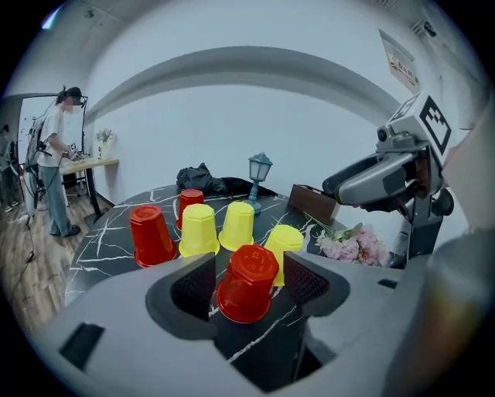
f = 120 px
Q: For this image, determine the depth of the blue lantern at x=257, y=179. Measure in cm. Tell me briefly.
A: I'd say 34.2 cm.
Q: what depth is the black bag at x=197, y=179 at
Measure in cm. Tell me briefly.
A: Looks like 41.1 cm.
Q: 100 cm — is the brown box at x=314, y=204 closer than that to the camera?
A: Yes
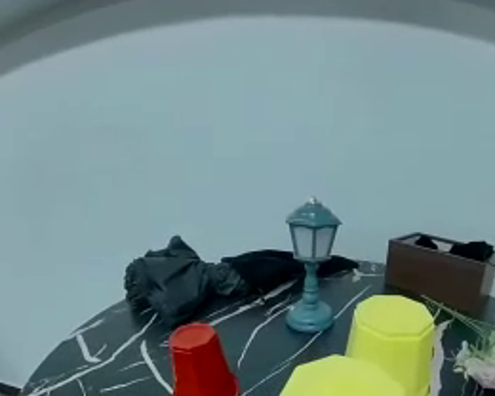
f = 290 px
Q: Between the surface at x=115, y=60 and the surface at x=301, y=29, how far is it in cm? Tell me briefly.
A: approx 48.3 cm
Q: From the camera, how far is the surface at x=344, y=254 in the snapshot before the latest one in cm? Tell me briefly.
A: It's 19.3 cm away.
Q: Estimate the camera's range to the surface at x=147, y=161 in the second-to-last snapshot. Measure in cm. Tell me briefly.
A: Roughly 78.6 cm from the viewpoint.
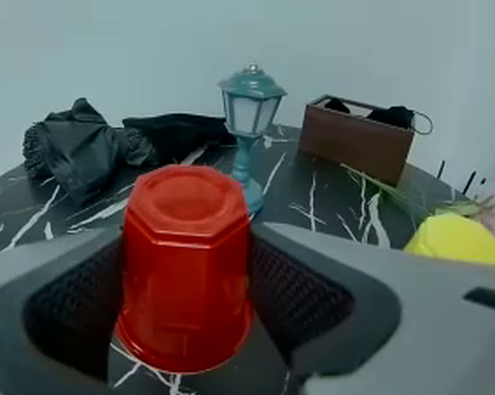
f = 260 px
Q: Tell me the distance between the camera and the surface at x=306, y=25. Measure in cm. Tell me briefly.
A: Somewhere near 55.4 cm.
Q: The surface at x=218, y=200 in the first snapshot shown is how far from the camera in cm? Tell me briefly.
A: Approximately 41.7 cm.
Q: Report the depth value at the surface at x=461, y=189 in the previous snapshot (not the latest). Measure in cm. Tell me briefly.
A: It's about 62.0 cm away.
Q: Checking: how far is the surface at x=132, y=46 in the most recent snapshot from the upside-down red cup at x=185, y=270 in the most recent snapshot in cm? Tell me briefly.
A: ~58.9 cm
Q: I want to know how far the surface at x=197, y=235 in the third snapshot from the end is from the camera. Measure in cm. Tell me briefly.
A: Looks like 16.1 cm.
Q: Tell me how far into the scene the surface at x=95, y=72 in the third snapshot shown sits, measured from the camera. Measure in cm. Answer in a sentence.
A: The surface at x=95, y=72 in the third snapshot shown sits about 50.8 cm away.
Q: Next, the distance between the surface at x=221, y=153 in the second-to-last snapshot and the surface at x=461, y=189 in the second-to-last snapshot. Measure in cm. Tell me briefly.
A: 62.2 cm or so.
